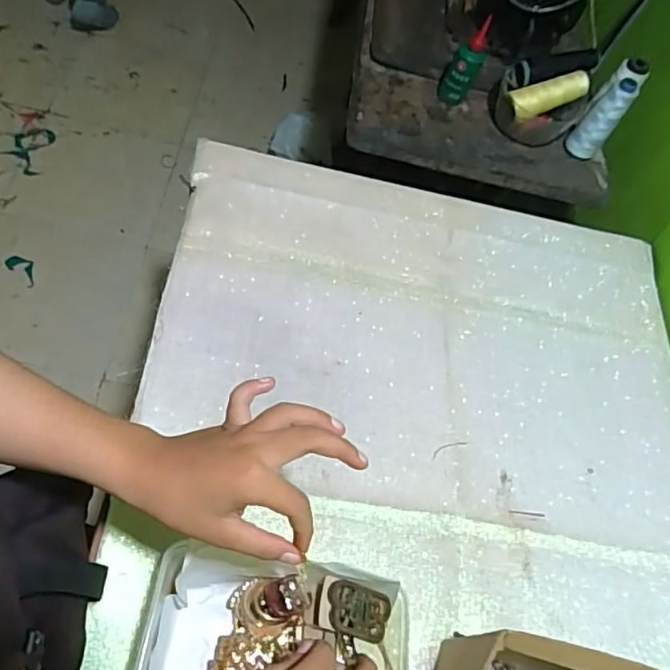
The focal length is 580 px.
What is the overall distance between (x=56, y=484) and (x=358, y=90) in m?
0.678

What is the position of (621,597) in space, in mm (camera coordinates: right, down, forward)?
(264, 246, 561)

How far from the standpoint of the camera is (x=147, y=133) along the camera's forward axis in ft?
5.692

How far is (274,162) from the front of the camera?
740 mm

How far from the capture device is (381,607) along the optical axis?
1.509 ft

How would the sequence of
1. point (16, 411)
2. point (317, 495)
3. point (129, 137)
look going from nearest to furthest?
point (16, 411) → point (317, 495) → point (129, 137)

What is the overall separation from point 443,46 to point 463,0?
0.085 m

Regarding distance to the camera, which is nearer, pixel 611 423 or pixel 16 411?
pixel 16 411

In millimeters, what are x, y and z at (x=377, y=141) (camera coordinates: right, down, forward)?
(55, -265, 830)

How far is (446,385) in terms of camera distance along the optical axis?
645mm

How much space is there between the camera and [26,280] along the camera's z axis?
1.384 m

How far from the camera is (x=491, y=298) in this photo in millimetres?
718

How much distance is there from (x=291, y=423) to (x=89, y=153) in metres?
1.555

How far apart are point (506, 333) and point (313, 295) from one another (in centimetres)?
22.8

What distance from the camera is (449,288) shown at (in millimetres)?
714

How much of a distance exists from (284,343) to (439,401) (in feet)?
0.579

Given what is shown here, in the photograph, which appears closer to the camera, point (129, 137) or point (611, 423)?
point (611, 423)

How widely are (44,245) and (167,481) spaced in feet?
4.321

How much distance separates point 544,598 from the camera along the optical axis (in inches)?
21.37

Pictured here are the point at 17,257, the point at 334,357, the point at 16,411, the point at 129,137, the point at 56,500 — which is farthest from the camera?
the point at 129,137

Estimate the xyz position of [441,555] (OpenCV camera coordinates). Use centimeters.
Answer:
(9.7, 20.5, 54.2)

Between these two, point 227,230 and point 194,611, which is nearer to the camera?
point 194,611

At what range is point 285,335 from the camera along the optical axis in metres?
0.631
